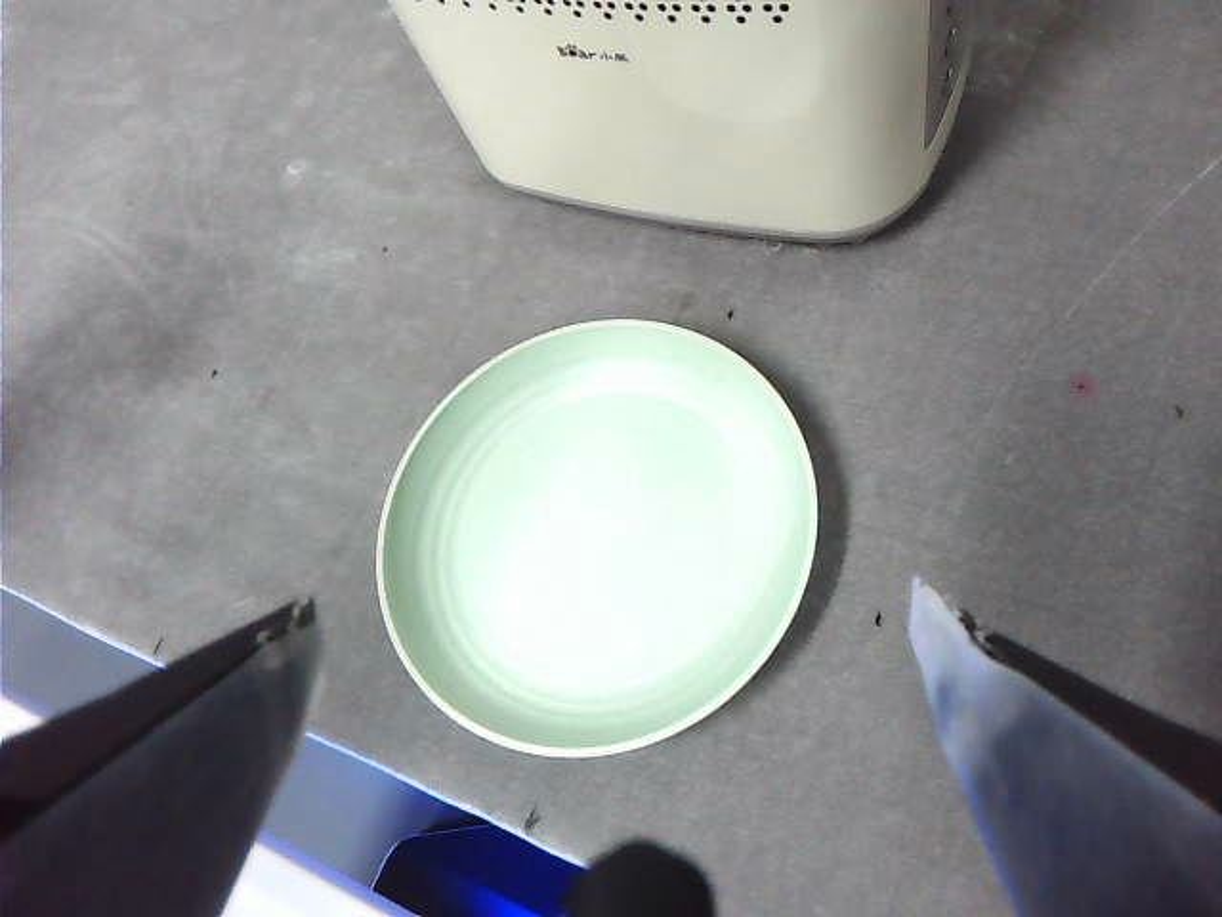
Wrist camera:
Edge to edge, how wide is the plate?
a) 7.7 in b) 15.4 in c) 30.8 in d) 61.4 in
a)
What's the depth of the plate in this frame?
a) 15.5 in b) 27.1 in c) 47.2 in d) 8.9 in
a)
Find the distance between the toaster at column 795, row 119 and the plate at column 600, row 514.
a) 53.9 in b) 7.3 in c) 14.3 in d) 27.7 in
b)
